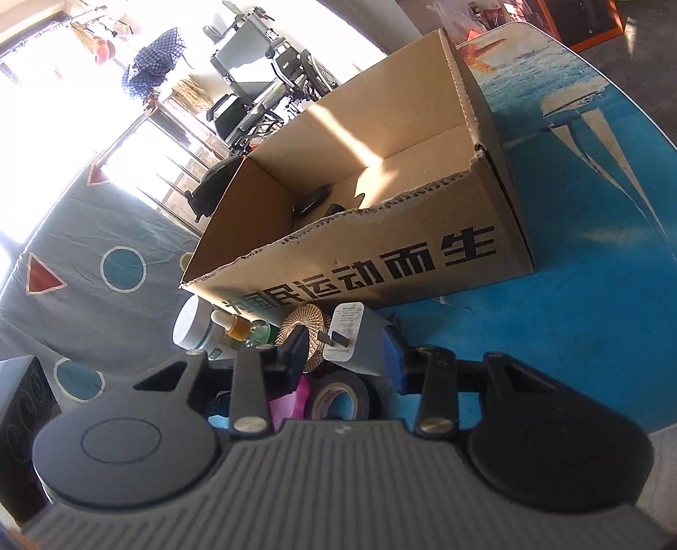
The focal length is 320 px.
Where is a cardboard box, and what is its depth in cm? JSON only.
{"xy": [405, 144], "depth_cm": 37.6}
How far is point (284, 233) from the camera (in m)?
0.448
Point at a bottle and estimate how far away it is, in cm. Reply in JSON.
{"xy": [252, 333], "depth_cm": 27.0}
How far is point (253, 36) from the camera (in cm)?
143.9
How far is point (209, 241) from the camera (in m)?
0.357
